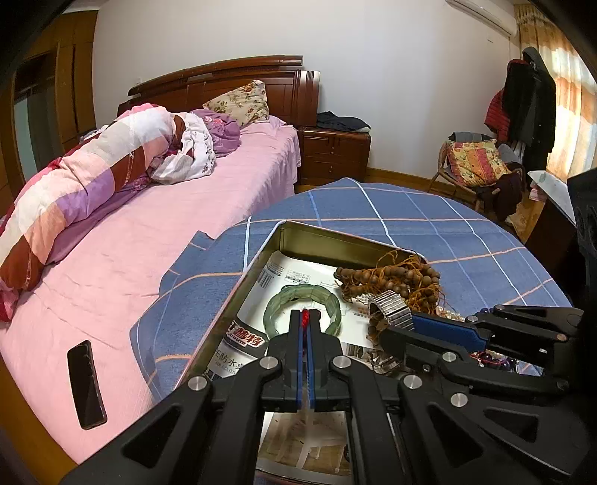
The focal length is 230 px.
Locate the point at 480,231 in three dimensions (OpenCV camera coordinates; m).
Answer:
(0.317, -0.046, 0.314)

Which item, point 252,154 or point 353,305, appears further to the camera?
point 252,154

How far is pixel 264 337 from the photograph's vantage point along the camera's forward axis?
6.58 inches

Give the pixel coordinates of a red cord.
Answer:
(306, 316)

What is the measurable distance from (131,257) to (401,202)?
0.578 metres

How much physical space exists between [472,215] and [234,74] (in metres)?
1.880

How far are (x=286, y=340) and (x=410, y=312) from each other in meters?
0.078

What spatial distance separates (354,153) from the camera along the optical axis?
1.520 meters

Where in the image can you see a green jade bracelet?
(278, 306)

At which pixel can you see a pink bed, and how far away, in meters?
(168, 224), 0.536 meters

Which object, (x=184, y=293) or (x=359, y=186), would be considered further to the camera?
(x=359, y=186)

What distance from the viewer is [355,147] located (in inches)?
58.67

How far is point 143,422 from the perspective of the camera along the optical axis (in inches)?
1.65

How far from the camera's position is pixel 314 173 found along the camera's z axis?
1.648 metres

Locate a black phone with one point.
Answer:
(86, 384)

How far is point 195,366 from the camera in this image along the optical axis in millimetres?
113

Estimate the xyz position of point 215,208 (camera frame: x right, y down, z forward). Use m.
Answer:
(-0.241, -0.138, 0.607)

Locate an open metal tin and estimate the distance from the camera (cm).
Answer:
[336,236], 21.4 cm

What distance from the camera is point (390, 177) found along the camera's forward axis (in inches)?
77.30

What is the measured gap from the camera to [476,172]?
1.036 meters

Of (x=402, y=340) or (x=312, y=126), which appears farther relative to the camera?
(x=312, y=126)

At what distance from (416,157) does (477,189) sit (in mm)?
978
